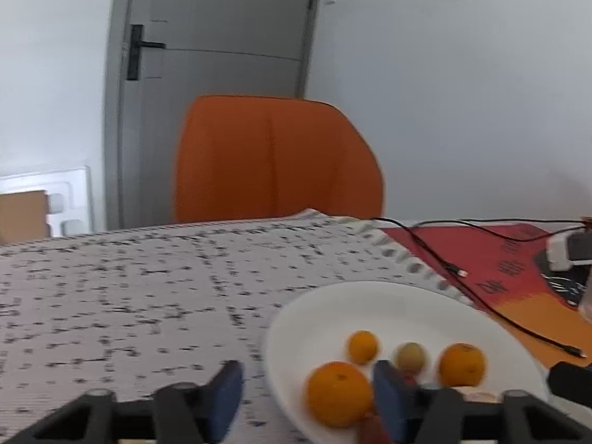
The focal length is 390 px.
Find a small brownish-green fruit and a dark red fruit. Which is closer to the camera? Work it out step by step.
Small brownish-green fruit: pixel (411, 355), depth ≈ 27.8 cm
Dark red fruit: pixel (372, 437), depth ≈ 20.8 cm
Compare the depths: 20.8 < 27.8
Closer to the camera: dark red fruit
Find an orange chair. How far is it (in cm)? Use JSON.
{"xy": [276, 161], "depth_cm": 80.2}
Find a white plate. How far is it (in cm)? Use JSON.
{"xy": [313, 324], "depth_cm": 29.6}
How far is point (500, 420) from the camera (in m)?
0.084
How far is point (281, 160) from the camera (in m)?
0.806
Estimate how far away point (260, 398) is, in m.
0.254
